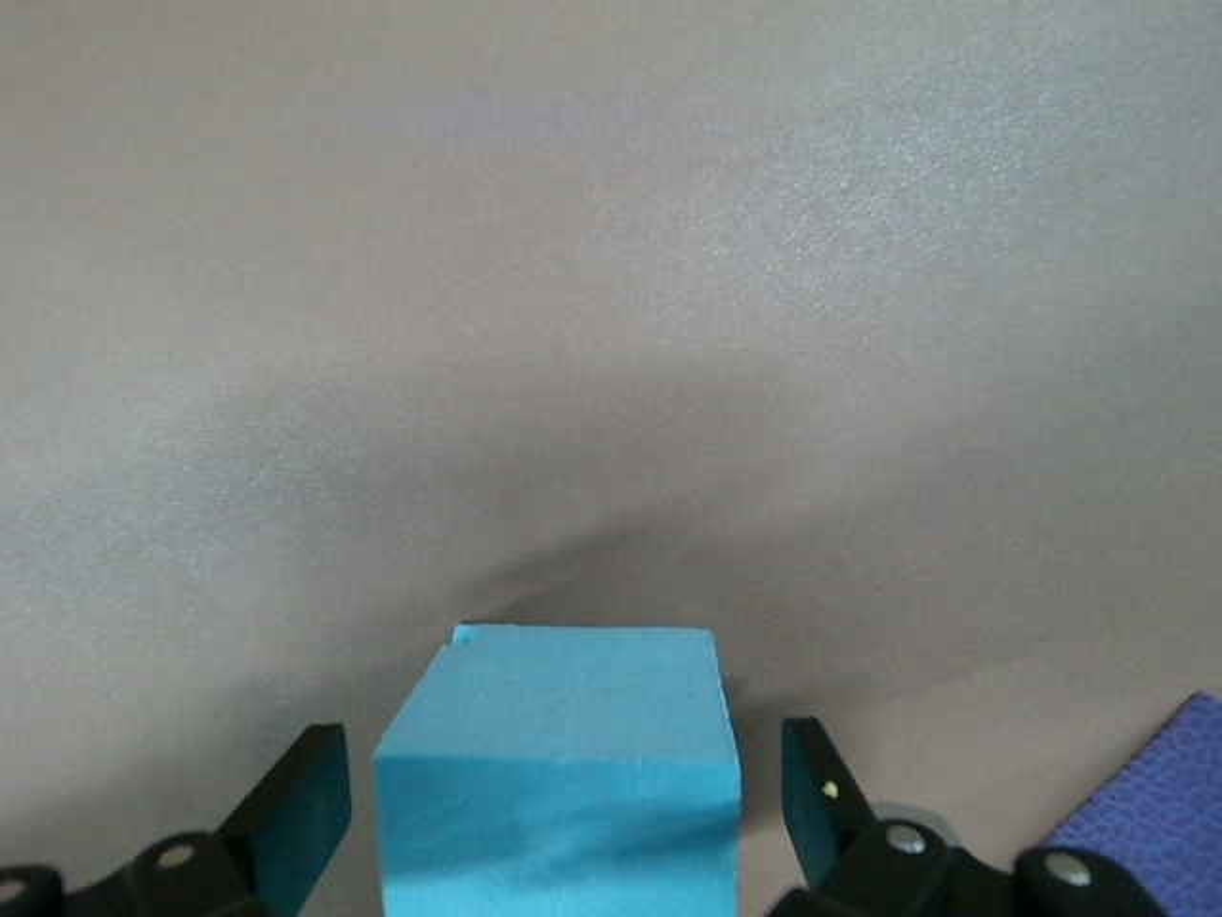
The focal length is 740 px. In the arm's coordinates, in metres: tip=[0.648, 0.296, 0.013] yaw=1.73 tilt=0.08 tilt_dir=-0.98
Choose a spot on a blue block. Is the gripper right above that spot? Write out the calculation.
Blue block: pixel (558, 776)
Spot straight below the gripper: (566, 730)
Gap right in the picture ≈ 0.004 m
Gap up in the picture ≈ 0.014 m (as if seen from straight overhead; perspective puts the point's pixel below the landing spot)
Picture right, in the arm's axes = (cos(yaw), sin(yaw)) = (cos(1.73), sin(1.73)) = (-0.159, 0.987)
Picture up, in the arm's axes = (-sin(yaw), cos(yaw)) = (-0.987, -0.159)
Move = gap right × picture right + gap up × picture up = 0.004 × (-0.159, 0.987) + 0.014 × (-0.987, -0.159) = (-0.014, 0.002) m
Goal = tip + move = (0.648, 0.296) + (-0.014, 0.002) = (0.634, 0.298) m
Length of the move = √((-0.014)² + 0.002²) = 0.014 m
Lined up (within 0.02 m)? 0.014 < 0.02, so yes
